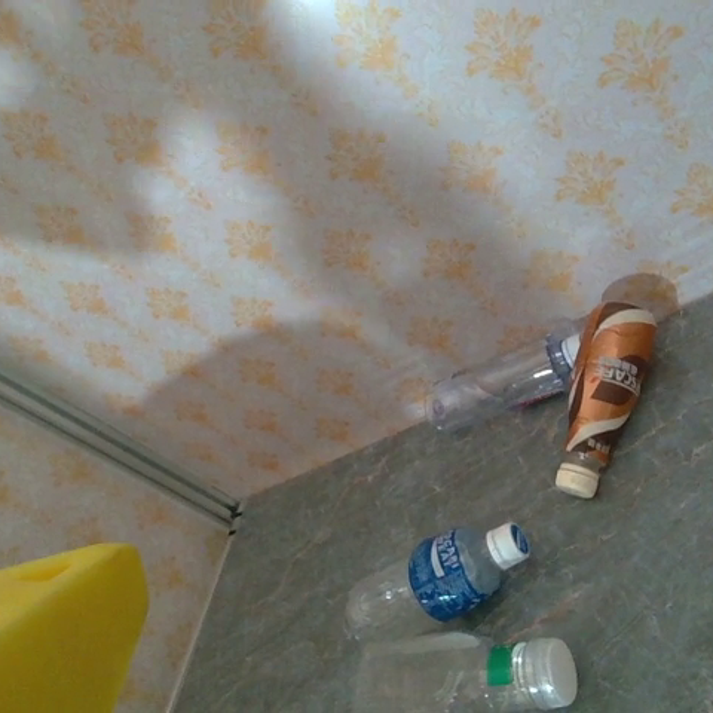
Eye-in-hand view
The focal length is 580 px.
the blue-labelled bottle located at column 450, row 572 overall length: 6.5 inches
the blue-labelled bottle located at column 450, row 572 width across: 2.4 inches
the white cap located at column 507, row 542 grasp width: 1.2 inches
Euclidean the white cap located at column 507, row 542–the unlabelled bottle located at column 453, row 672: 3.8 inches
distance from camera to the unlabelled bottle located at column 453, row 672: 15.8 inches
